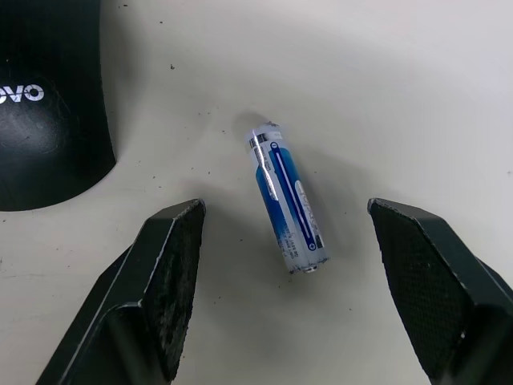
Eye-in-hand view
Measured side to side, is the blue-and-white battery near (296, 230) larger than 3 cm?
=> no
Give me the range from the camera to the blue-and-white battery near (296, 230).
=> The camera is 96 mm from the blue-and-white battery near (296, 230).
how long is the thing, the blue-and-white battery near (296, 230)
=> Roughly 50 mm at its longest.
